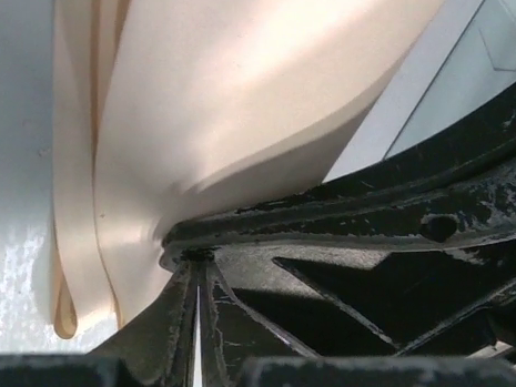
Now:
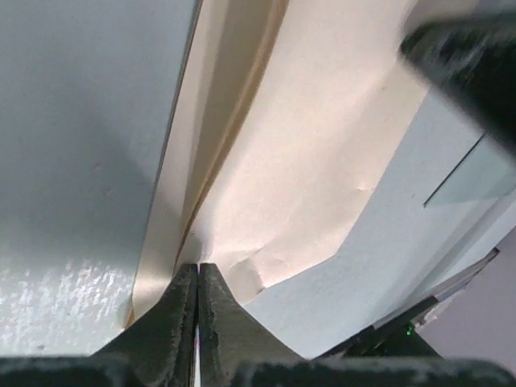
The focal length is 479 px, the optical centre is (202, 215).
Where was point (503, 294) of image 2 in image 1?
hidden
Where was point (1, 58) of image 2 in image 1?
out of view
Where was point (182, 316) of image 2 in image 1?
on the gripper
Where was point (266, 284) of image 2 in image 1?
hidden
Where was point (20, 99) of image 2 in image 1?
out of view
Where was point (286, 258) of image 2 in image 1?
hidden
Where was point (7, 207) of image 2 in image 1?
out of view
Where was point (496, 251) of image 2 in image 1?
hidden
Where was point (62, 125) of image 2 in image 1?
out of view
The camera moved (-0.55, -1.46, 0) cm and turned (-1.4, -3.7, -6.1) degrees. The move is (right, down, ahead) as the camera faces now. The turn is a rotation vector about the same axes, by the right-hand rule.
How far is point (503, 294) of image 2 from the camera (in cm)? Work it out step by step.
In image 1: hidden, so can't triangulate
Depth ≈ 73.7 cm
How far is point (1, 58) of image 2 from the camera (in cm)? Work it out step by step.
In image 1: out of view, so can't triangulate
Depth ≈ 7.2 cm
